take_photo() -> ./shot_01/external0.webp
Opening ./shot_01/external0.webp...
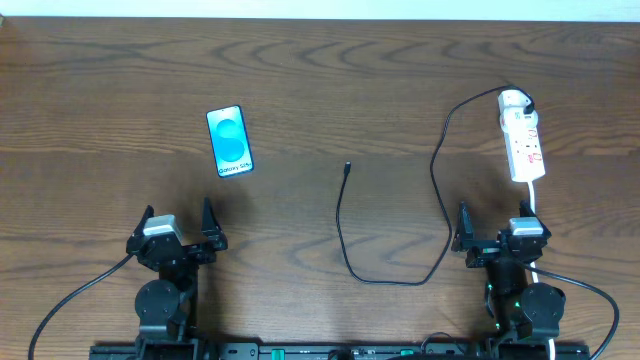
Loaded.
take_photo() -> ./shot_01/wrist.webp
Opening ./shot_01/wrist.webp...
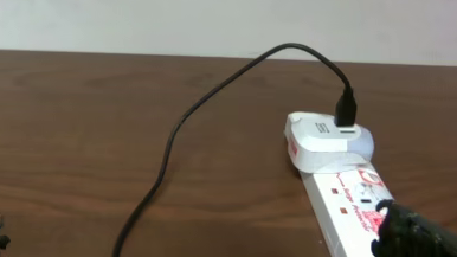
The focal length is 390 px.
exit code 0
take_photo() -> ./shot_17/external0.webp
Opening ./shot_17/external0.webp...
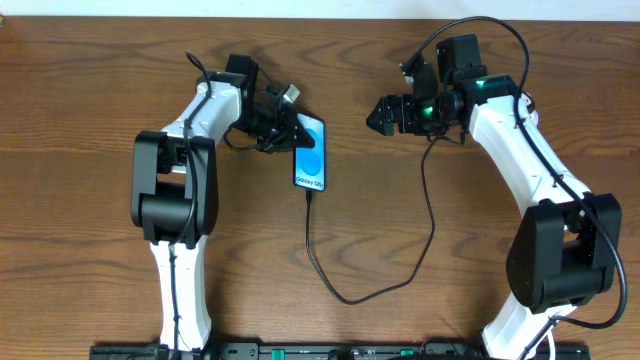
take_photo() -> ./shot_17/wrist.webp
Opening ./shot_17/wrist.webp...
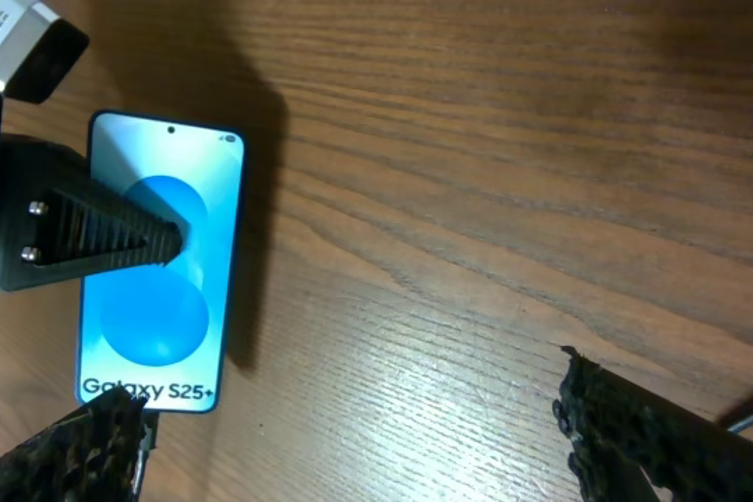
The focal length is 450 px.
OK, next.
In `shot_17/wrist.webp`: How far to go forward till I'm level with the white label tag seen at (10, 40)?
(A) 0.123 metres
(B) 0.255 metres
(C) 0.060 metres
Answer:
A
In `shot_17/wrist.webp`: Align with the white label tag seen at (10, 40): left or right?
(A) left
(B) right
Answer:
A
